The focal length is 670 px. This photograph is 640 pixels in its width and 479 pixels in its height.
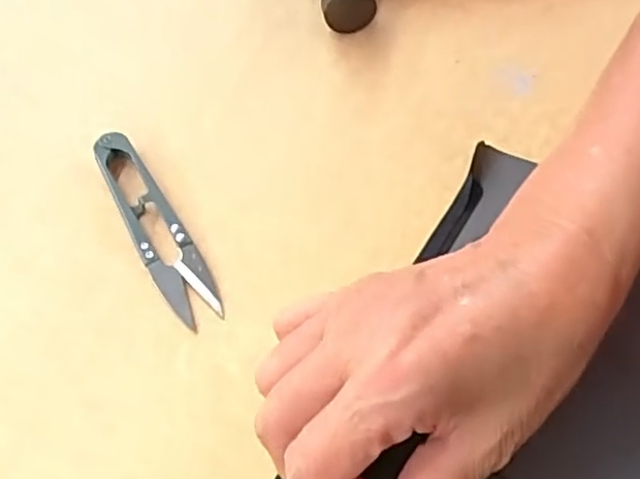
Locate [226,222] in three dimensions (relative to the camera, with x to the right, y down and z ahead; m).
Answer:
(-0.043, -0.008, 0.308)

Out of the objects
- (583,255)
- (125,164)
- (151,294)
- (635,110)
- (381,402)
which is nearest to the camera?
(381,402)

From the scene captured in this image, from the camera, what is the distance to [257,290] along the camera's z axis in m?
0.29

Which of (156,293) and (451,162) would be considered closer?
(156,293)

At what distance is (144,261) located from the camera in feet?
0.96

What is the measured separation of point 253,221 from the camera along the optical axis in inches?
12.16

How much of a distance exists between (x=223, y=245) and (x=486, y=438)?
0.14 m

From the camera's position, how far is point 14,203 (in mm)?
314

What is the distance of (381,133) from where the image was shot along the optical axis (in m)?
0.34

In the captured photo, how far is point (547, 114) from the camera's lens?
343 millimetres

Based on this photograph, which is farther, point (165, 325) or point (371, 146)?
point (371, 146)

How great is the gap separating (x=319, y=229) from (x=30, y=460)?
0.15 meters

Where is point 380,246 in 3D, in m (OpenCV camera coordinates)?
(0.027, 0.003, 0.305)

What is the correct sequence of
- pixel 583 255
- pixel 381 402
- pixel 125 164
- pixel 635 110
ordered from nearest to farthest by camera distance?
pixel 381 402, pixel 583 255, pixel 635 110, pixel 125 164

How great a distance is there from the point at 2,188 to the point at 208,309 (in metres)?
0.12

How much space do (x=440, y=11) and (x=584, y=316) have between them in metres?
0.23

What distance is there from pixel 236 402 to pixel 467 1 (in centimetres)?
26.4

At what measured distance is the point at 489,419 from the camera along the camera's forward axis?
21.2cm

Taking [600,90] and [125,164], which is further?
[125,164]

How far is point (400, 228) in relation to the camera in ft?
1.02

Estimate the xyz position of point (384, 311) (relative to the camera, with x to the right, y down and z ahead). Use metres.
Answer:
(0.021, 0.023, 0.215)

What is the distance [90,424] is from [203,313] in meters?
0.06

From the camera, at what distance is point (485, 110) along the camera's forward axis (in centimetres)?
34.7
